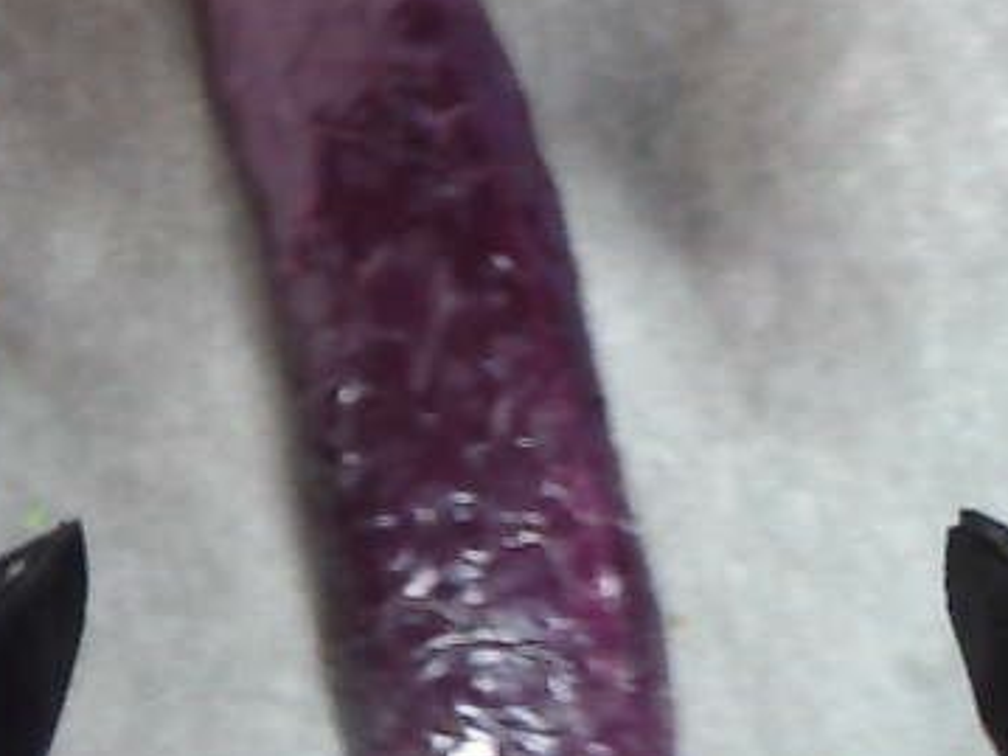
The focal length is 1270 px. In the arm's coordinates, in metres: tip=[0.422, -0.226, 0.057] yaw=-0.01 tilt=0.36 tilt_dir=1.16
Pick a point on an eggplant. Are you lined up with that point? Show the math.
Eggplant: pixel (445, 445)
Spot straight below the gripper: (507, 539)
Offset right in the picture ~ -0.007 m
Offset up in the picture ~ 0.011 m
Picture right, in the arm's axes = (cos(yaw), sin(yaw)) = (cos(-0.01), sin(-0.01)) = (1.000, -0.010)
Picture up, in the arm's axes = (-sin(yaw), cos(yaw)) = (0.010, 1.000)
Move = offset right * picture right + offset up * picture up = -0.007 * (1.000, -0.010) + 0.011 * (0.010, 1.000) = (-0.007, 0.011) m
Goal = tip + move = (0.422, -0.226) + (-0.007, 0.011) = (0.415, -0.215) m
Length of the move = sqrt((-0.007)**2 + 0.011**2) = 0.013 m
Lined up (within 0.02 m)? 0.013 < 0.02, so yes
